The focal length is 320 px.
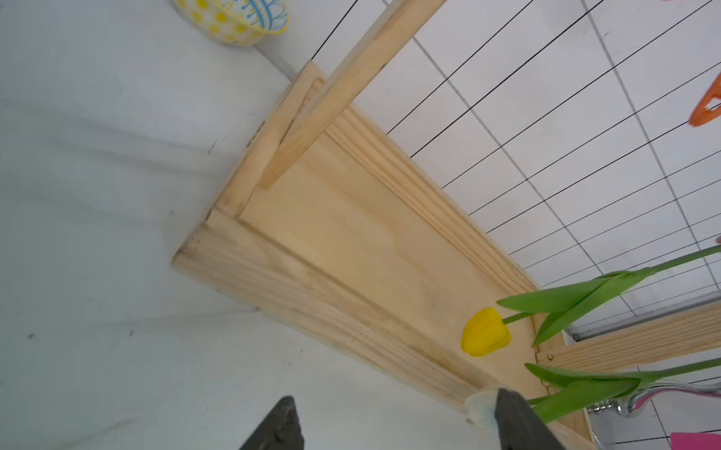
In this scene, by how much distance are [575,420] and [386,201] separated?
0.406 meters

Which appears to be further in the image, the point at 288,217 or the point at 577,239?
the point at 577,239

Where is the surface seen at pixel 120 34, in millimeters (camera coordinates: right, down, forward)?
(-180, -136, 265)

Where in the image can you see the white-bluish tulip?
[480, 408]

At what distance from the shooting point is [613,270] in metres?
0.588

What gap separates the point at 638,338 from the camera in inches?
16.73

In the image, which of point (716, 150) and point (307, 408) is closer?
point (307, 408)

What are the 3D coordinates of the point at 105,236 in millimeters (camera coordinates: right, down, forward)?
(-145, 6, 201)

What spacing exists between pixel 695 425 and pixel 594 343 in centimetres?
34.2

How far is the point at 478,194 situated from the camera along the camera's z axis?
0.524 metres

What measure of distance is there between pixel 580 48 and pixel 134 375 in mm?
494

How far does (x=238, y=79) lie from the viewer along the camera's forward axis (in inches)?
13.03

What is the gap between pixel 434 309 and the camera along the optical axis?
0.381 metres

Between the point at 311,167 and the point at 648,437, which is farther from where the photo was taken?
the point at 648,437

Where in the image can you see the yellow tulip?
(486, 332)

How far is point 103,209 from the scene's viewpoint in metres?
0.207

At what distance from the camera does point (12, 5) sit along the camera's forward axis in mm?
223

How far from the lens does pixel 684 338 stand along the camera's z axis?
38.6 cm

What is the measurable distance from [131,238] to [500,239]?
545 mm
